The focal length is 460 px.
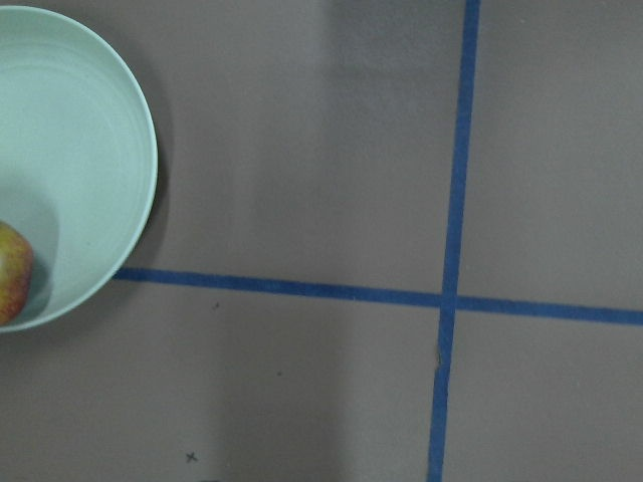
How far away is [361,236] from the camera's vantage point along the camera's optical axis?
32.2 centimetres

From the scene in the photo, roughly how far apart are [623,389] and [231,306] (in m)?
0.267

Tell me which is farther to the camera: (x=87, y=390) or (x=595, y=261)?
(x=87, y=390)

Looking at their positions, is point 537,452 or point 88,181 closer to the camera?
point 537,452

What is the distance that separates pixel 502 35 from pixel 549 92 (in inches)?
2.01

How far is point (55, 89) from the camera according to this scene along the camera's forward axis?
33.7cm

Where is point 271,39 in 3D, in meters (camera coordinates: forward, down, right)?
(0.335, -0.144, -0.037)

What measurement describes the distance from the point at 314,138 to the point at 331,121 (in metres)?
0.017

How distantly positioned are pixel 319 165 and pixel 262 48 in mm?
95

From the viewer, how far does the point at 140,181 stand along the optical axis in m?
0.321

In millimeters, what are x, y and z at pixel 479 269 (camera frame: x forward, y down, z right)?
(314, 20, 106)

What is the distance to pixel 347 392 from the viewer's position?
1.039 feet

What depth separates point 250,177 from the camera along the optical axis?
1.083ft

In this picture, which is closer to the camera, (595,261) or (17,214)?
(595,261)

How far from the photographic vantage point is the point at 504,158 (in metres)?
0.317

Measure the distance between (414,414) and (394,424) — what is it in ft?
0.050

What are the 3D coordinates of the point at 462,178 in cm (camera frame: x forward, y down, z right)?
(31.8, -4.2, 9.6)

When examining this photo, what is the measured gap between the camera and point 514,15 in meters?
0.322

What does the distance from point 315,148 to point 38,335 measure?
0.241 metres

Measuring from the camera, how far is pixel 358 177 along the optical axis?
324 mm

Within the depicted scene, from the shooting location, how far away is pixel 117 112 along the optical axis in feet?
1.077
